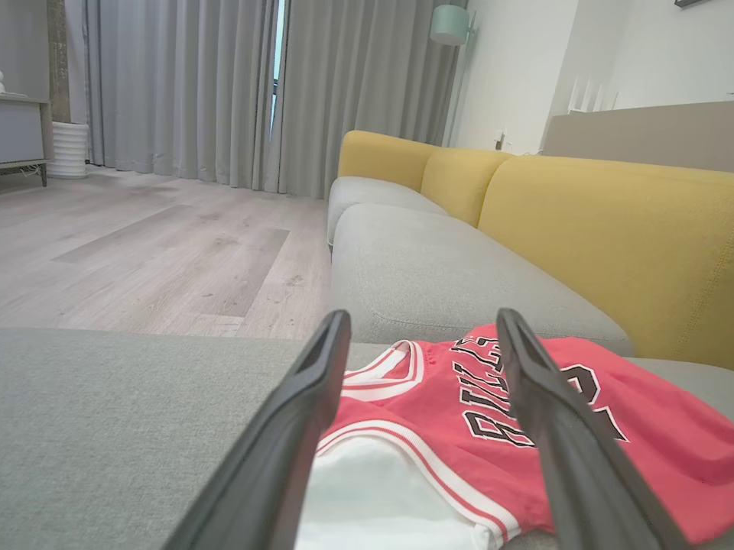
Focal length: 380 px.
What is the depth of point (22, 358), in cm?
28.8
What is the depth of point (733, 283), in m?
0.659
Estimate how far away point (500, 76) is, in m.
2.357
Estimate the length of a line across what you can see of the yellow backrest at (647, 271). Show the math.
Physical size ≈ 40.3 cm
Edges: (633, 343), (668, 167)
Size in pixels = √((668 - 633)² + (343 - 167)²) = 179 px
